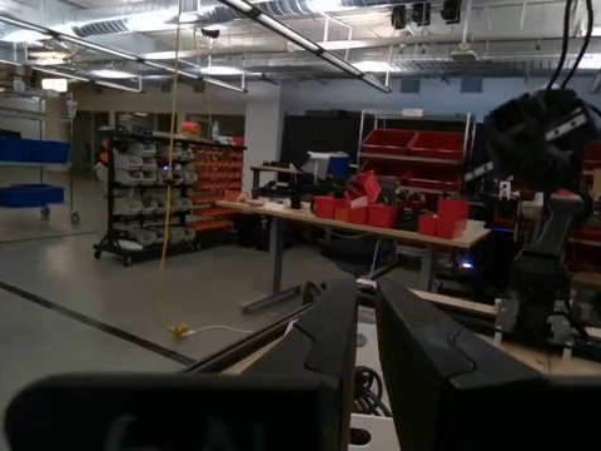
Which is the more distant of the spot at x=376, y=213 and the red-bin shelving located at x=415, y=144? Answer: red-bin shelving located at x=415, y=144
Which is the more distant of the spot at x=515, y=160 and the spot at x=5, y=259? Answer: spot at x=5, y=259
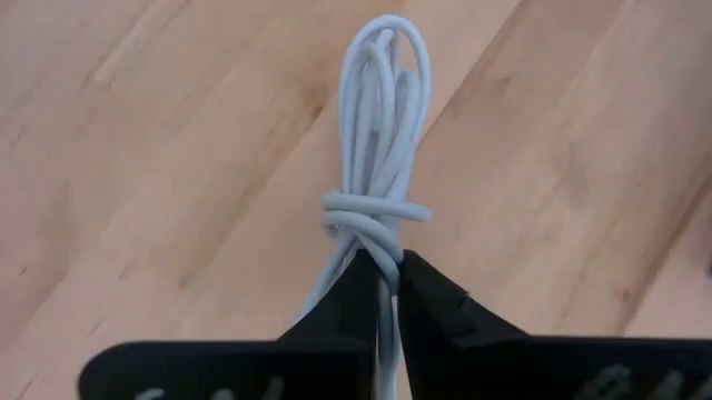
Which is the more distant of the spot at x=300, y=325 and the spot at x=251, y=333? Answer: spot at x=251, y=333
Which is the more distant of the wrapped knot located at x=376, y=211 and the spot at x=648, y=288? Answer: spot at x=648, y=288
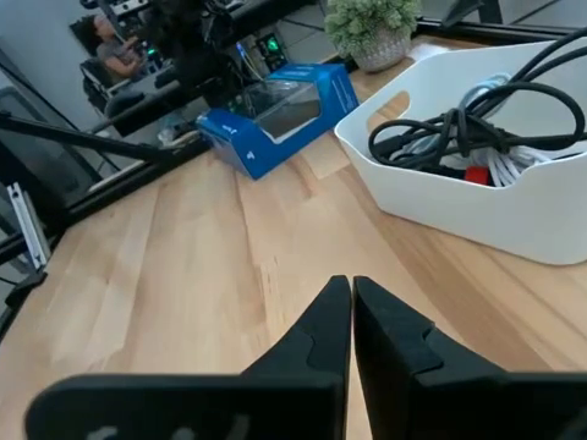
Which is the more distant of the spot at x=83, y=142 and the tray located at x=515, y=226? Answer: spot at x=83, y=142
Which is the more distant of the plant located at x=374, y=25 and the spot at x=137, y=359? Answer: plant located at x=374, y=25
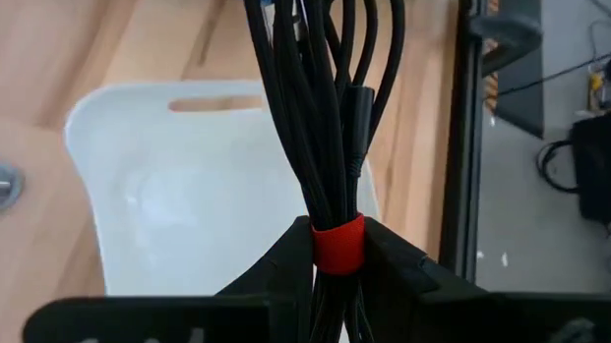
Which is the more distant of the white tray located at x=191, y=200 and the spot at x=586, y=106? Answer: spot at x=586, y=106
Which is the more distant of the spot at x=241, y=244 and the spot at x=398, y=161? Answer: spot at x=398, y=161
